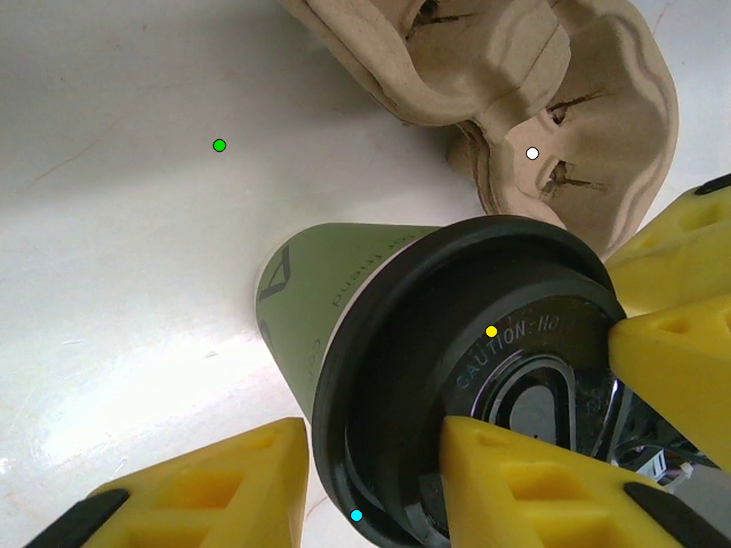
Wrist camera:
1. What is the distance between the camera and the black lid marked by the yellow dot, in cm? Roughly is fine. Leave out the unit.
9
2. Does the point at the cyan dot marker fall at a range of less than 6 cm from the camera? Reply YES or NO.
NO
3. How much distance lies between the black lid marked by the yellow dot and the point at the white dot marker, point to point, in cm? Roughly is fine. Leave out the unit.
17
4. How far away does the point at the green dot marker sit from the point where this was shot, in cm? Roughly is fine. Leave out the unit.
17
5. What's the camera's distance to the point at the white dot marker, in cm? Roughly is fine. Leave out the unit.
23
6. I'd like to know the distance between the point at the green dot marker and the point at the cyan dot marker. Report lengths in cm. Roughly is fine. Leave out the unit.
14
